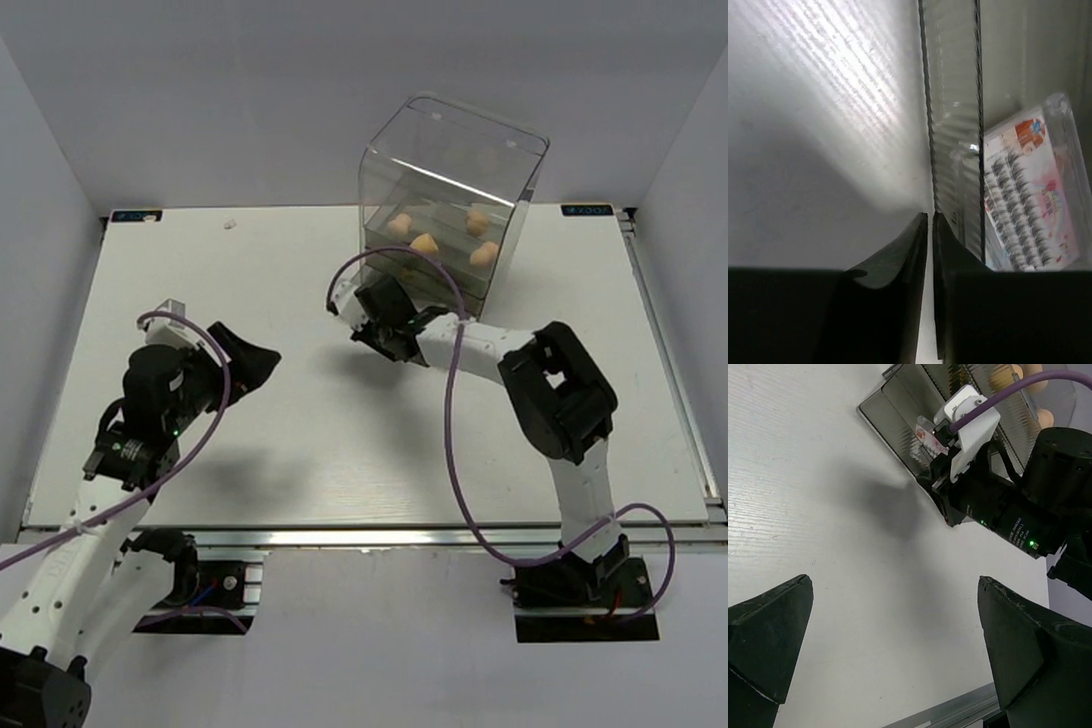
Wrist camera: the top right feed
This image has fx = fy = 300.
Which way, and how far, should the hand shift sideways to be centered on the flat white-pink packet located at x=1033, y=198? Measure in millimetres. It's 57 mm to the right.
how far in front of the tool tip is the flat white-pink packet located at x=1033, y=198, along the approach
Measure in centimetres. 1.8 cm along the approach axis.
